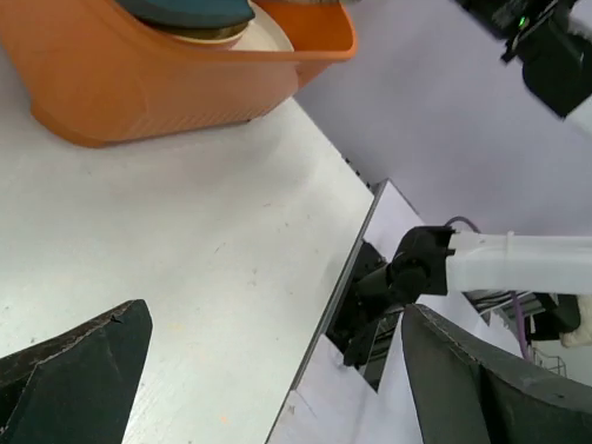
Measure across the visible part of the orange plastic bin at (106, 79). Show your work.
Actual span ≈ 33.6 cm
Opposite edges: (12, 60), (341, 60)
Apparent span = 341 − 12 = 329 px
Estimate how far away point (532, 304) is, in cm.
112.1
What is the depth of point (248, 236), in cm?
55.0
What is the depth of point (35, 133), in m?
0.414
